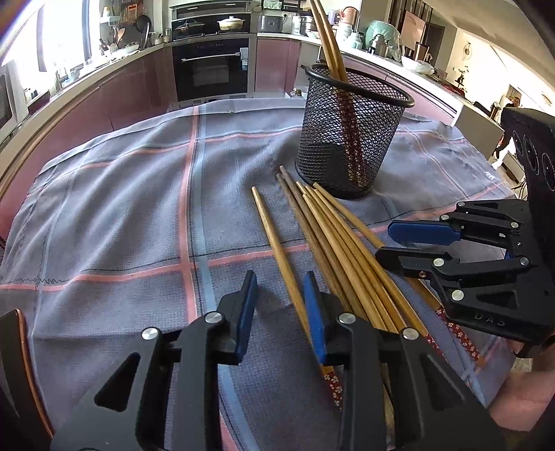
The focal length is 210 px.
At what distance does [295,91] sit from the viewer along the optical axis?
1549 mm

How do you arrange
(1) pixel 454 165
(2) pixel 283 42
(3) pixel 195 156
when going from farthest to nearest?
(2) pixel 283 42
(1) pixel 454 165
(3) pixel 195 156

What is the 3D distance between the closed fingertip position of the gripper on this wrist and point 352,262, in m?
0.05

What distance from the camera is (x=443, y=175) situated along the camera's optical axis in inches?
9.17

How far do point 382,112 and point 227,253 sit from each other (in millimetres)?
142

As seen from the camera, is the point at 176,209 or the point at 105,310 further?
the point at 176,209

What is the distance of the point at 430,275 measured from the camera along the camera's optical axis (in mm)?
98

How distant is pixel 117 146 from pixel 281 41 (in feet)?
7.25

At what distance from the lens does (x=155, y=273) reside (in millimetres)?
120

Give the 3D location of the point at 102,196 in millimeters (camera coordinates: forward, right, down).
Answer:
(150, -169, -26)

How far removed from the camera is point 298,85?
1742 mm

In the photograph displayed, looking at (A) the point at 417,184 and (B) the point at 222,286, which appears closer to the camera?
(B) the point at 222,286

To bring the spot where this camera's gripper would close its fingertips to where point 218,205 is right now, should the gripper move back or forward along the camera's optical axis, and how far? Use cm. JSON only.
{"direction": "forward", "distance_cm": 2.9}

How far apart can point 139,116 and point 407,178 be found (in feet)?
4.76

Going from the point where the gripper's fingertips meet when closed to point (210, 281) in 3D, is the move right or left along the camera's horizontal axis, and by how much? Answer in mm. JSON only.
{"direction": "left", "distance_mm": 42}

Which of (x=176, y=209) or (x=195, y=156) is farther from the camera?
(x=195, y=156)

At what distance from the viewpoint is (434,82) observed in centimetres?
64.8

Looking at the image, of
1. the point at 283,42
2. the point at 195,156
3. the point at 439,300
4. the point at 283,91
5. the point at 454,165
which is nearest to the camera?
the point at 439,300

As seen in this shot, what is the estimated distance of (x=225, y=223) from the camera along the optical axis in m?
0.15

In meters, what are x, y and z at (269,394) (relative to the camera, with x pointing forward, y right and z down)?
(0.086, -0.006, 0.090)

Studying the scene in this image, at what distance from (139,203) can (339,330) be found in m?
0.17

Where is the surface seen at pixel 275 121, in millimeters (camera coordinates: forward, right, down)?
(250, -5, -130)

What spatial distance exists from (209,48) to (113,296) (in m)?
2.28

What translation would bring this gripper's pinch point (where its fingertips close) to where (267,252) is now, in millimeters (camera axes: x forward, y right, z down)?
(10, -8, -16)

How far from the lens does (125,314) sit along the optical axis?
0.10 metres

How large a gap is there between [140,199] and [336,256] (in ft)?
0.53

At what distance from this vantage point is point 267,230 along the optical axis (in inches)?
5.86
